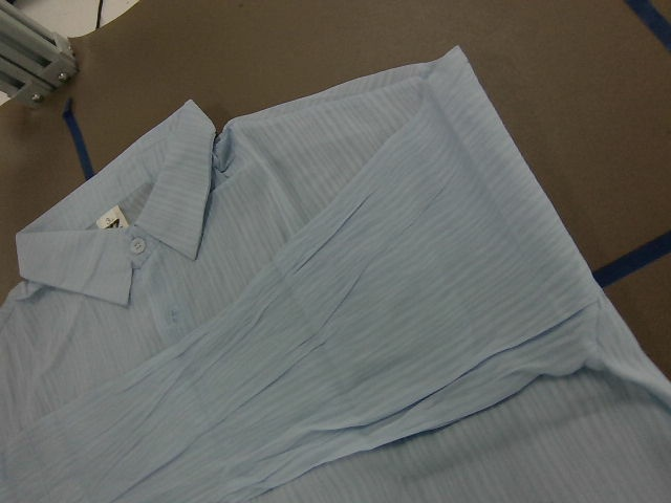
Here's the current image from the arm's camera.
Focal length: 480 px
### Give the 3D distance separating the spot at pixel (655, 214) and the spot at pixel (632, 128).
A: 2.6 cm
B: 5.2 cm
B

### How far is the spot at pixel (56, 235) from where the picture was taken?
A: 41.7 cm
B: 21.0 cm
A

### camera to the spot at pixel (89, 202) longer than camera to the spot at pixel (220, 312)?
A: Yes
B: No
A

### In this photo, does the spot at pixel (655, 214) lie less than 40 cm from the point the shot was taken from?
A: No
B: Yes
B

### Can you tell if the spot at pixel (632, 128) is more than 10 cm away from the camera?
A: Yes
B: No
A

